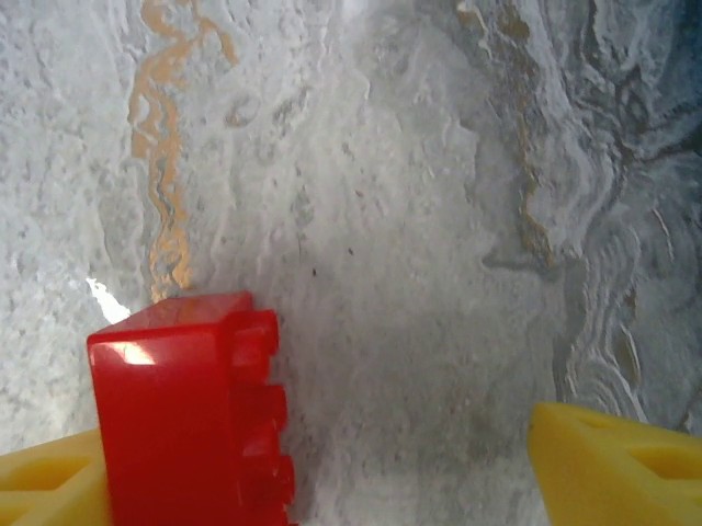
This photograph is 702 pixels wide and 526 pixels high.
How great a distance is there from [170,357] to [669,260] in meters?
0.110

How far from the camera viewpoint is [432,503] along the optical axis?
0.101 meters

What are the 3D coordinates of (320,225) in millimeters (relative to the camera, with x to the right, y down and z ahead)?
(-7, -8, 93)

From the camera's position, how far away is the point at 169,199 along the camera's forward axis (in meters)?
0.090

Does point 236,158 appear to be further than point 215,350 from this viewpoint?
Yes

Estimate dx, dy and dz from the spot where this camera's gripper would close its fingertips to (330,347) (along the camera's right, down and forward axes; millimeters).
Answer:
(-6, -17, 3)

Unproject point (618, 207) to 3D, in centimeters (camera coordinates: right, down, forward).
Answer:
(6.1, -1.3, 9.8)

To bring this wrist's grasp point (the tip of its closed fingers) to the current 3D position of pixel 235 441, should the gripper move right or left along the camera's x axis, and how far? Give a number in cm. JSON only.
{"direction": "left", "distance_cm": 1.9}

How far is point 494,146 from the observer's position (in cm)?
9.5

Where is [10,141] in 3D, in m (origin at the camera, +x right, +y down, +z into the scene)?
(-0.070, -0.025, 0.087)

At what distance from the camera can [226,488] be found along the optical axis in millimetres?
67

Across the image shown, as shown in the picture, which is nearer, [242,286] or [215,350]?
[215,350]

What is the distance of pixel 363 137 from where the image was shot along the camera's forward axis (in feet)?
0.303

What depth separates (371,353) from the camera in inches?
3.81

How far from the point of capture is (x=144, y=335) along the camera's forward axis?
0.063m

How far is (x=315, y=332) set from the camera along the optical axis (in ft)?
0.313

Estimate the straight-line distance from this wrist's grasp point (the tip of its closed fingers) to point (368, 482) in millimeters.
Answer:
17

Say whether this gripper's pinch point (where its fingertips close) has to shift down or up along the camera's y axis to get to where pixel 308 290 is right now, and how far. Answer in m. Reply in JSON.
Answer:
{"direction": "up", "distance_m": 0.029}

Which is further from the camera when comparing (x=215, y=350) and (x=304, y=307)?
(x=304, y=307)

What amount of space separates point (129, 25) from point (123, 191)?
0.034 meters

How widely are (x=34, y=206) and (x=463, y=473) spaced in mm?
112

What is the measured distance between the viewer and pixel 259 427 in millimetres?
74

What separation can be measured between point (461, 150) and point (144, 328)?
0.236ft

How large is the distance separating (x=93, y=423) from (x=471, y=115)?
10.7cm
